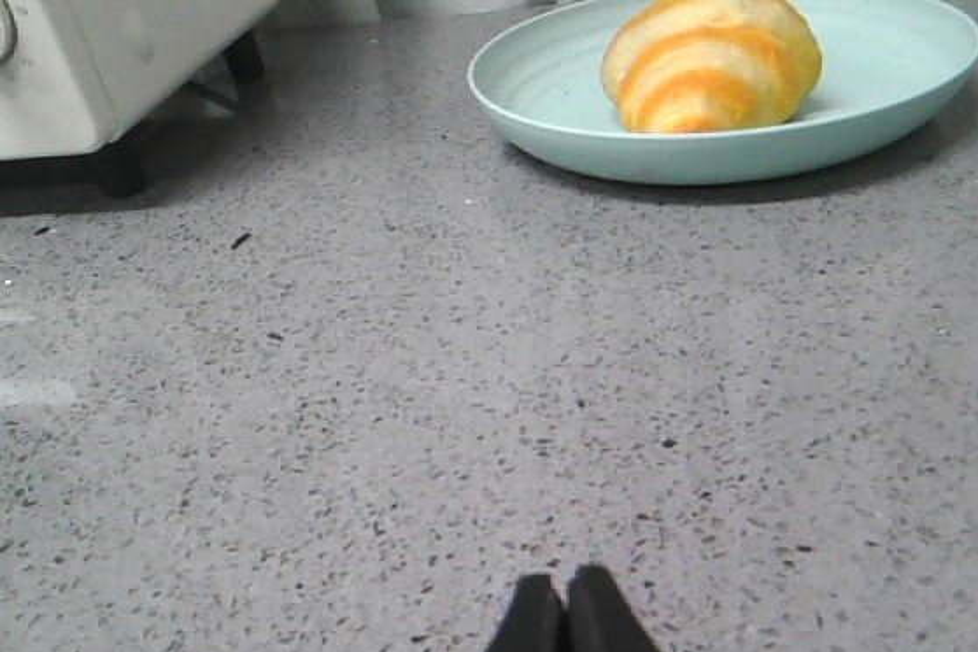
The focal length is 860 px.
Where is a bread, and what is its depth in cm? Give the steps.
Pixel: (694, 65)
Opposite edges: (602, 66), (821, 66)
Apparent size = 821 - 602 = 219 px
True size ≈ 8.4 cm
Depth = focal length × true size / apparent size = 860 × 8.4 / 219 = 33.0 cm
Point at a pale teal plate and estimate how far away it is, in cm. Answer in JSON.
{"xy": [898, 56], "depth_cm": 36.9}
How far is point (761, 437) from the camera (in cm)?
20.3
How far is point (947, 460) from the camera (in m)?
0.19
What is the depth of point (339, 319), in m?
0.27
